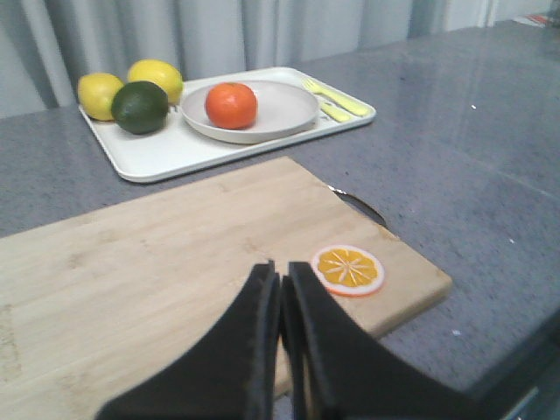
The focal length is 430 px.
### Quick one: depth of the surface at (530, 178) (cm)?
50.3

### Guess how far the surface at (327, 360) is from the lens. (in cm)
7.2

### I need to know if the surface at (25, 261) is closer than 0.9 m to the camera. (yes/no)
Yes.

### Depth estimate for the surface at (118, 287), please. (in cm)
32.9

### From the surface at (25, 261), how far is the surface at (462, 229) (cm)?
39.0

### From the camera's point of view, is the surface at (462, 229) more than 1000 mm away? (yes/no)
No.

